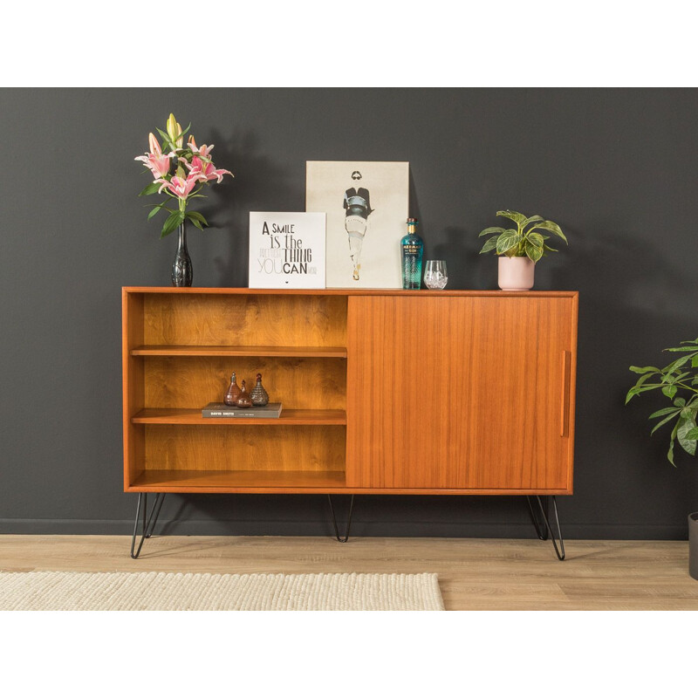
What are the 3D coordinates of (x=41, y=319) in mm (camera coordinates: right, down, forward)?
(-1544, -147, 3430)

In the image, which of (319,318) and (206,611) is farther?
(319,318)

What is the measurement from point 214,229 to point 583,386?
2.01 meters

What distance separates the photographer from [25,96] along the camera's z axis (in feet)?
11.0

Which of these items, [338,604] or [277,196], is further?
[277,196]

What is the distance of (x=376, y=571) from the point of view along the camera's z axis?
10.1ft

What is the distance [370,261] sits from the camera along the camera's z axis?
3381 millimetres

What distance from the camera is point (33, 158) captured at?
3.39m

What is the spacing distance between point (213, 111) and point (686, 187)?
2.36 m

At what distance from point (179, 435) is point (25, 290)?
1055 mm

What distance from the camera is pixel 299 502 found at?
3.49 metres

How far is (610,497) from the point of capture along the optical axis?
346cm

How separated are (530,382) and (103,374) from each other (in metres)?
2.09

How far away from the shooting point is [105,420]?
3.46m

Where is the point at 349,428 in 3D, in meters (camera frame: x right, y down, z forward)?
(0.00, 0.36, 3.11)

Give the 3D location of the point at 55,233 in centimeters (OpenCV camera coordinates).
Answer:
(-146, -58, 341)

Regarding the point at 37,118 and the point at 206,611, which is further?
the point at 37,118

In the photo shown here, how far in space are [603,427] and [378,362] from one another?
4.08 feet

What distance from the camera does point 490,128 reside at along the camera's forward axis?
3371mm

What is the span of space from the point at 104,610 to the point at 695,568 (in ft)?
8.28

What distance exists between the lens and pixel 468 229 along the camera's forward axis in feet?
11.1
